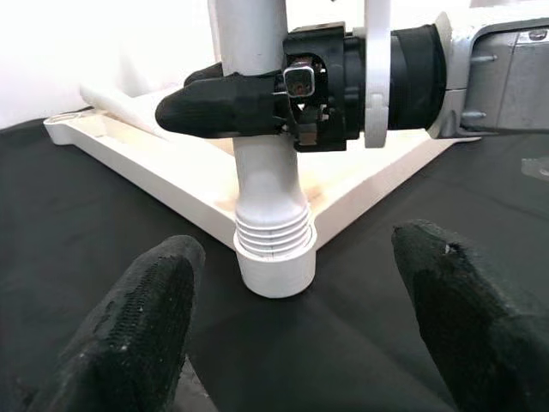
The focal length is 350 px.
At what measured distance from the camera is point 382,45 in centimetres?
13.4

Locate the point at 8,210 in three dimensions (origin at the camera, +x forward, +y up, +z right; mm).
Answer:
(345, -5, -269)

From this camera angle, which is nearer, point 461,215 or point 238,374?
point 238,374

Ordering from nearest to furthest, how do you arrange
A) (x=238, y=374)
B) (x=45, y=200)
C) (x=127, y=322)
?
(x=127, y=322) < (x=238, y=374) < (x=45, y=200)

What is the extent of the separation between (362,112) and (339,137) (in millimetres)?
15

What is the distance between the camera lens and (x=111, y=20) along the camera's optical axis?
601mm

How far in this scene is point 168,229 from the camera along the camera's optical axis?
29.3 centimetres

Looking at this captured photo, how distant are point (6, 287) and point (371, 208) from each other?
290mm

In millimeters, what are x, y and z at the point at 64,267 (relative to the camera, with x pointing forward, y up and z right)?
(264, -47, -162)

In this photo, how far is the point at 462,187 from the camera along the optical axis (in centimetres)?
33.3

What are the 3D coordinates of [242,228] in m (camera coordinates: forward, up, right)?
(0.207, -0.014, -0.021)

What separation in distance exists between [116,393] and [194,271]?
0.125 feet

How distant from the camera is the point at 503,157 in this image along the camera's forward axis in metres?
0.373

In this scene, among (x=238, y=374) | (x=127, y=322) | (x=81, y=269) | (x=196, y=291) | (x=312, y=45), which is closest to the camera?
(x=127, y=322)

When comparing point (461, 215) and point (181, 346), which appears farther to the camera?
point (461, 215)

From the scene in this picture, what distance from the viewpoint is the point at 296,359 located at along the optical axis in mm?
195

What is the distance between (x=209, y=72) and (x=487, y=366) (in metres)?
0.176

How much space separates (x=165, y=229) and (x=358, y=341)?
0.179 metres

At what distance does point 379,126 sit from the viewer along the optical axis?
0.479 feet

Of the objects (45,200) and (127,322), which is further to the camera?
(45,200)

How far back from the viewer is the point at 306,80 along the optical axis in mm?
141

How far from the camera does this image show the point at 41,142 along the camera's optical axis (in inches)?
19.42

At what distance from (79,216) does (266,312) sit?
0.211 m
